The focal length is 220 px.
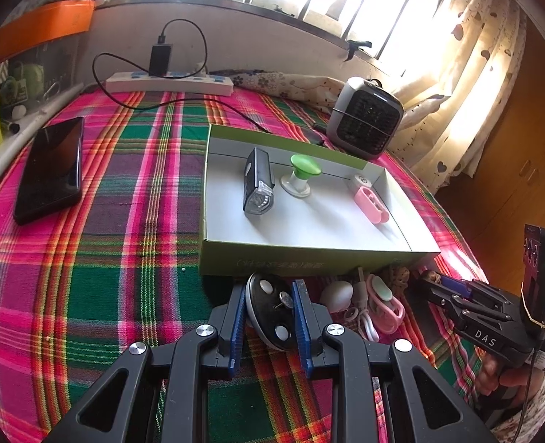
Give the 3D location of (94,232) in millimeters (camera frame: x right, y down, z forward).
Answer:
(-128, 7, 124)

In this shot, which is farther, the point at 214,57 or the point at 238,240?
the point at 214,57

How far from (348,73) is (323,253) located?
622 mm

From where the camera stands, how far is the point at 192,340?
0.068 metres

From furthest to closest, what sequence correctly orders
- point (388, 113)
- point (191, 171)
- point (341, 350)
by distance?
point (388, 113)
point (191, 171)
point (341, 350)

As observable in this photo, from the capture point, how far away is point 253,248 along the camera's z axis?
0.123 metres

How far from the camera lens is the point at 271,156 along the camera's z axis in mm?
244

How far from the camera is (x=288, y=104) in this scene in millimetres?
468

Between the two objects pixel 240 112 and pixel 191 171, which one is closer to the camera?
pixel 191 171

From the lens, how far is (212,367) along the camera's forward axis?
0.061 m

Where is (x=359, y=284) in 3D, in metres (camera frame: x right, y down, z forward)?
(0.064, 0.046, 0.152)

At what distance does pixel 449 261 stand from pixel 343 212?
21.0 centimetres

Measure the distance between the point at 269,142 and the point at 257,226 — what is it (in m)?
0.104

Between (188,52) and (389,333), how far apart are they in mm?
603

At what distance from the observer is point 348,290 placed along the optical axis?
13.7 centimetres

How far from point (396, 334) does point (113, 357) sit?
0.203 metres

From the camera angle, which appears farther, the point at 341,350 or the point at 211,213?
the point at 211,213

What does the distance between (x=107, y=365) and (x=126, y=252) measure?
75 millimetres

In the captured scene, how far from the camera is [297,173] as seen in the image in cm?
21.3

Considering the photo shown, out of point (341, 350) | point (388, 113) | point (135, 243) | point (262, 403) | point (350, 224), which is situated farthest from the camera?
point (388, 113)

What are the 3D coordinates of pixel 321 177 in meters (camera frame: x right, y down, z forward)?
(0.060, -0.054, 0.266)

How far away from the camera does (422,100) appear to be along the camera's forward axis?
0.488 meters

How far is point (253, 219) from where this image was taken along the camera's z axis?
0.181m
